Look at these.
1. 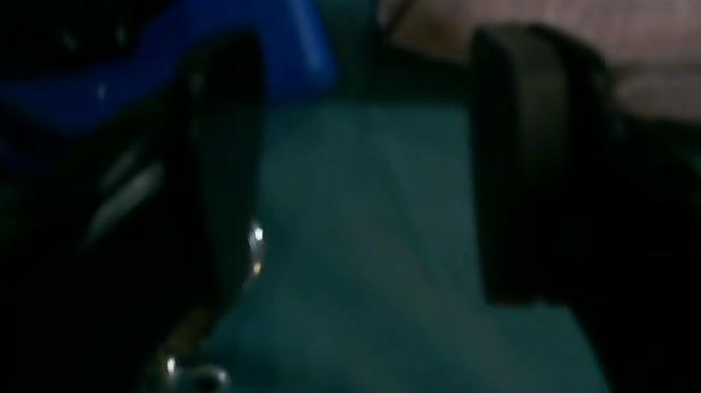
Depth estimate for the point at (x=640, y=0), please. The camera is 18.8cm from the point at (x=640, y=0).
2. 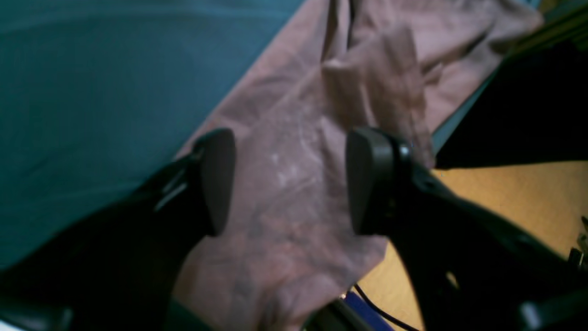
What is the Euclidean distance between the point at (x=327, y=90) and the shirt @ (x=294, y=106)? approx 2.7cm
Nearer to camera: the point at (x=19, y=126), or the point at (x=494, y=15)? The point at (x=19, y=126) is in front.
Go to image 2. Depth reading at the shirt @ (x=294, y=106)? The shirt @ (x=294, y=106) sits about 18.0cm away.
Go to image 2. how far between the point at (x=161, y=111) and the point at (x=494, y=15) 35.1cm or so.
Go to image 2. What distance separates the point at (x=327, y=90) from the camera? Depth: 18.3cm.
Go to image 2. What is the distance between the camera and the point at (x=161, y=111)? Maybe 18.2cm.
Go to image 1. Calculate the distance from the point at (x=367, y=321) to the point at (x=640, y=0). Best guess: 12.9cm.
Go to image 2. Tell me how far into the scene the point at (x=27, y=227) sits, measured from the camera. It's about 15.7cm away.
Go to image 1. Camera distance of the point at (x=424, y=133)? Approximately 20.2cm.
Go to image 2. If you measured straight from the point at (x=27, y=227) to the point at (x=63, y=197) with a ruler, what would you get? That's roughly 2.7cm.
